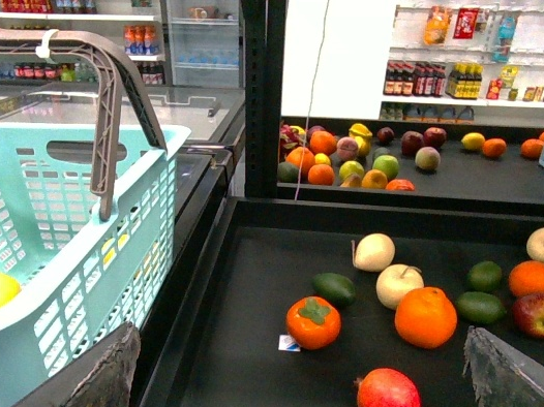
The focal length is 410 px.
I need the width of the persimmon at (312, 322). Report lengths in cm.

About 8 centimeters.

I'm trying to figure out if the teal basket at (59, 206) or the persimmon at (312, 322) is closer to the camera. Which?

The teal basket is nearer.

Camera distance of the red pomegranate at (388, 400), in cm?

Somewhere near 51 centimeters.

